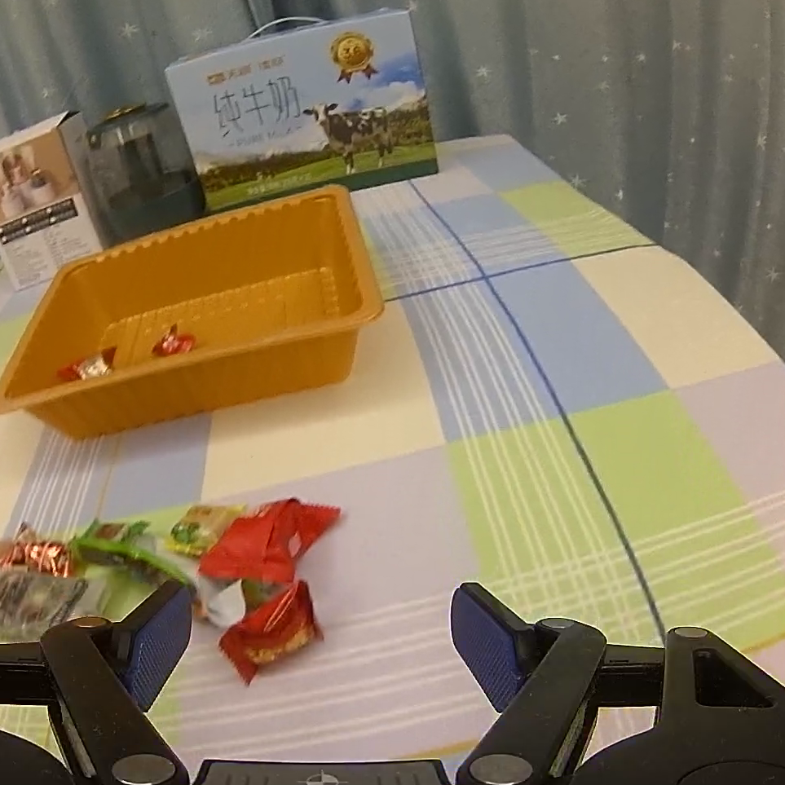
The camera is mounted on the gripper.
Which one is farther, camera-wise: the small red foil candy at [284, 625] or the orange plastic tray?
=> orange plastic tray
Could you work out the distance between the orange plastic tray at [275, 290] and the small red foil candy at [284, 625] (inches)? No need to be exact. Number only.
=> 13
narrower than 0.43 in, the small red foil candy at [284, 625]? (Y/N)
=> N
